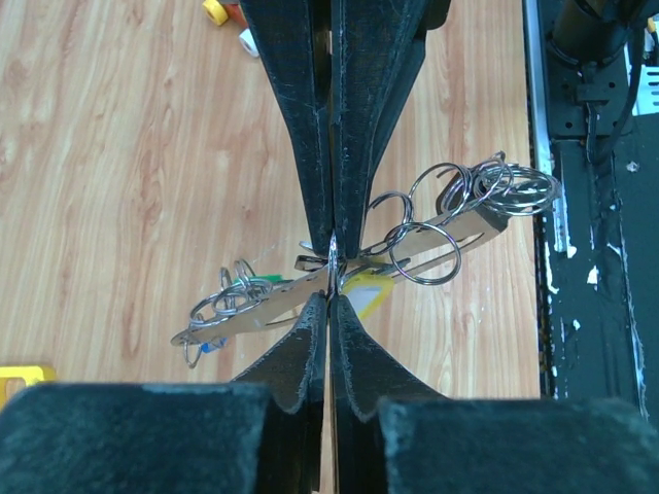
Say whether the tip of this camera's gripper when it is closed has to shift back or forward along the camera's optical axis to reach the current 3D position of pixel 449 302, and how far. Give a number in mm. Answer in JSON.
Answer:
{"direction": "forward", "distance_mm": 233}

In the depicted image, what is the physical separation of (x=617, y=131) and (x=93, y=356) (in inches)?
19.95

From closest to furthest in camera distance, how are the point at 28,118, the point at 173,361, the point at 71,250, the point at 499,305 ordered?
the point at 499,305
the point at 173,361
the point at 71,250
the point at 28,118

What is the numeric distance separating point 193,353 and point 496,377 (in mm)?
264

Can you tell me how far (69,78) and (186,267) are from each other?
0.276 m

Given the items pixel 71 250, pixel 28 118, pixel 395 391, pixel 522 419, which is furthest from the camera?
pixel 28 118

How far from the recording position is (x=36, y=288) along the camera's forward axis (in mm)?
441

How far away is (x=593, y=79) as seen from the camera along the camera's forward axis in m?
0.408

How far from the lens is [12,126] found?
498 mm

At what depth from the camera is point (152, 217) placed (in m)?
0.444

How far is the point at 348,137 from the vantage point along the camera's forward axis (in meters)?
0.111

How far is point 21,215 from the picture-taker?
1.530 ft

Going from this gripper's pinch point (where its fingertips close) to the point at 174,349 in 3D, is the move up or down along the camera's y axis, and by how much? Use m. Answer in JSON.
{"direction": "down", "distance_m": 0.075}

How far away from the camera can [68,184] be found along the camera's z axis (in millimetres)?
468

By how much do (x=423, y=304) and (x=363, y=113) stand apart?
299 mm

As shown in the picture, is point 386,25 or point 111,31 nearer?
point 386,25

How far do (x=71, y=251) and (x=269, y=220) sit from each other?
0.205 metres

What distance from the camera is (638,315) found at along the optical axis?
35.6cm

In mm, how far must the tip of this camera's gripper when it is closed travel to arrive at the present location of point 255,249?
280

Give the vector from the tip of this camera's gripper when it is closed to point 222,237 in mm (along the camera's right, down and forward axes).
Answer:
(-102, -28, 278)

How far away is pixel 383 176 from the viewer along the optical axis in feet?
1.381

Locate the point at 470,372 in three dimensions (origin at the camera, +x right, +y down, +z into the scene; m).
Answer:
(0.116, 0.104, 0.365)

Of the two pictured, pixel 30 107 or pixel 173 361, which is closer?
pixel 173 361

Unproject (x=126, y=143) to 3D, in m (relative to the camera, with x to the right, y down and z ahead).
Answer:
(-0.215, -0.109, 0.471)

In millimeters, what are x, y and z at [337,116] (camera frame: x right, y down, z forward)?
(2, -32, 108)

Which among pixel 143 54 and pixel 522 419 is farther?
pixel 143 54

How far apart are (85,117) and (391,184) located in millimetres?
342
